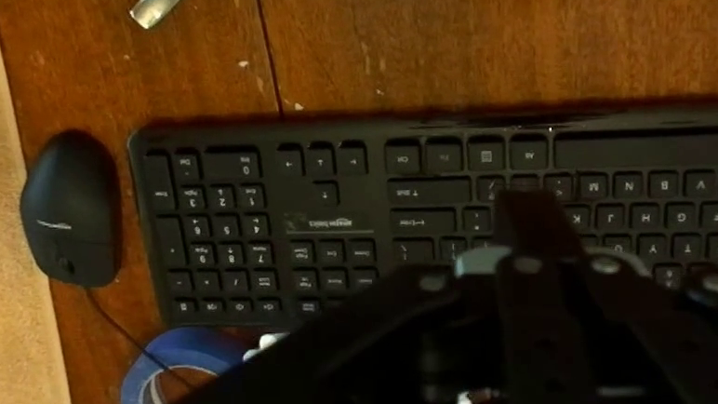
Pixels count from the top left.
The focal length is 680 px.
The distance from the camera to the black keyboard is 413 mm.
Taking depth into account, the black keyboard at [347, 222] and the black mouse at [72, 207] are 170 mm apart.
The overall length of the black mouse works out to 103 mm.
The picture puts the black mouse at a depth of 420 mm.
